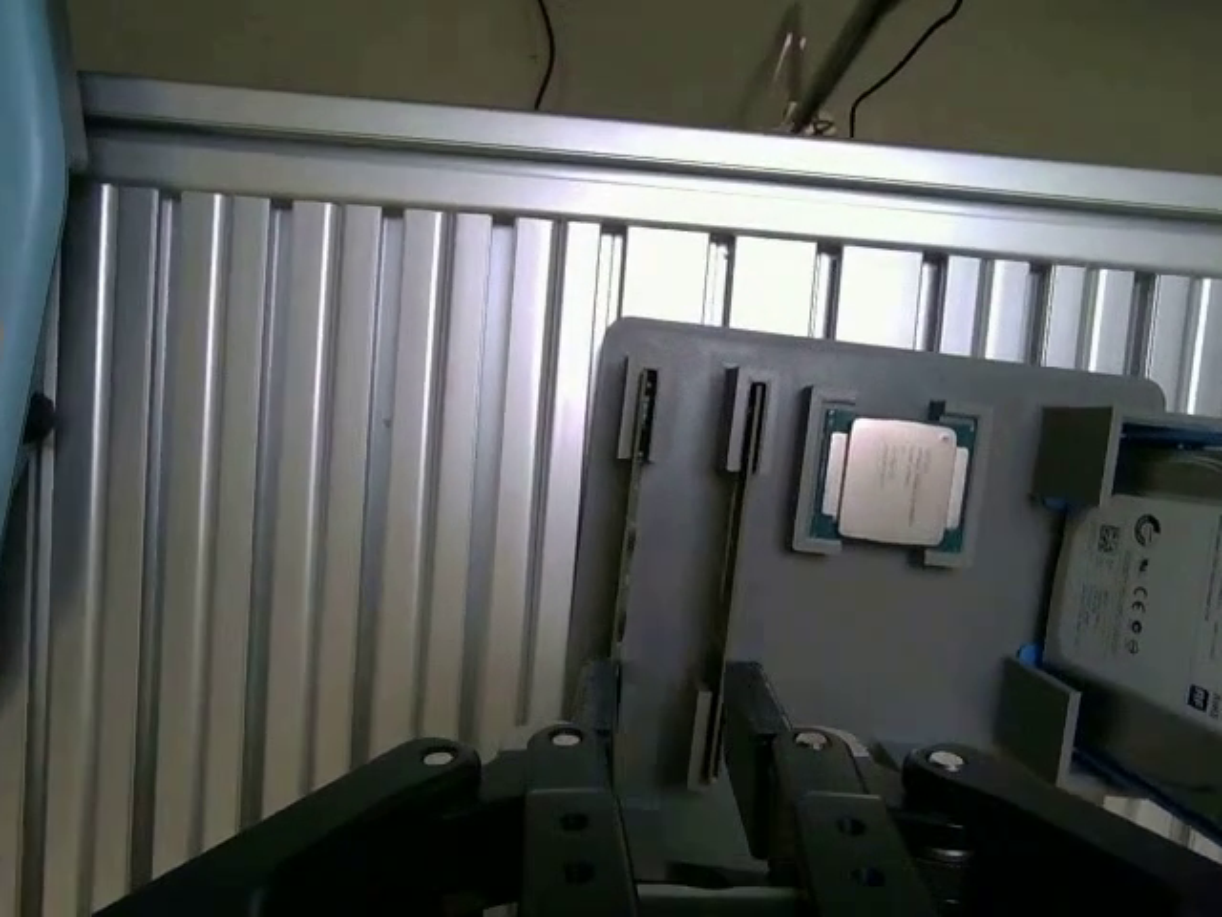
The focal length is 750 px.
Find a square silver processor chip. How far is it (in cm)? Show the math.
Pixel: (898, 486)
Edge pixels: (889, 541), (906, 422)
Apparent span = √((906 - 889)² + (541 - 422)²) = 120 px
Physical span ≈ 4.1 cm
Depth = focal length × physical span / apparent span = 750 × 4.1 / 120 = 25.6 cm
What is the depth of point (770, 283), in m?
0.275
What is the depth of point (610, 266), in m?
0.277
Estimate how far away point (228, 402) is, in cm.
27.4
